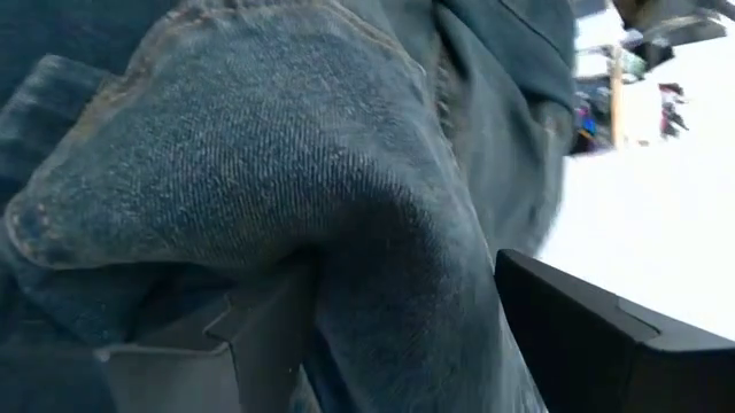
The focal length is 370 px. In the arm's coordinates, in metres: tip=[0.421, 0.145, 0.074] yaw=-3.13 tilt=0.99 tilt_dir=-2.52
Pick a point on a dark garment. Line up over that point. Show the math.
Dark garment: pixel (340, 130)
Spot straight below the gripper: (402, 271)
Gap right in the picture ~ -0.034 m
Gap up in the picture ~ 0.031 m
Picture right, in the arm's axes = (cos(yaw), sin(yaw)) = (cos(-3.13), sin(-3.13)) = (-1.000, -0.012)
Picture up, in the arm's axes = (-sin(yaw), cos(yaw)) = (0.012, -1.000)
Move = gap right * picture right + gap up * picture up = -0.034 * (-1.000, -0.012) + 0.031 * (0.012, -1.000) = (0.034, -0.031) m
New position = tip + move = (0.421, 0.145) + (0.034, -0.031) = (0.455, 0.114) m
Distance to move = sqrt(0.034**2 + (-0.031)**2) = 0.046 m
Lined up before moving (within 0.02 m)? 0.046 >= 0.02, so no
